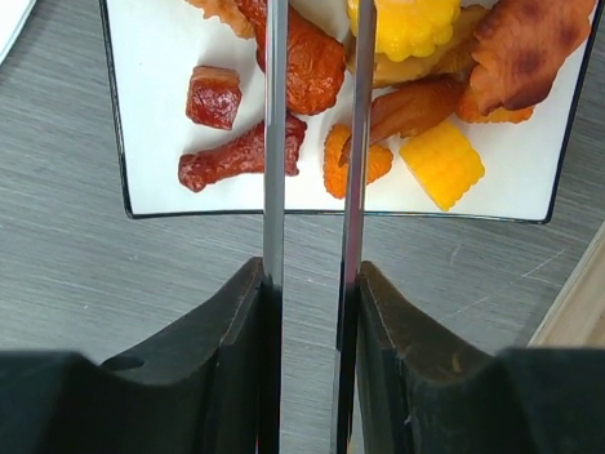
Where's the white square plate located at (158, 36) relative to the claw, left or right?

left

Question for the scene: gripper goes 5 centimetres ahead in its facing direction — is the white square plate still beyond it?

Yes

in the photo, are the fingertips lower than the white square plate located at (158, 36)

Yes

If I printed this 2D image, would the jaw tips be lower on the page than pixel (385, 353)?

No

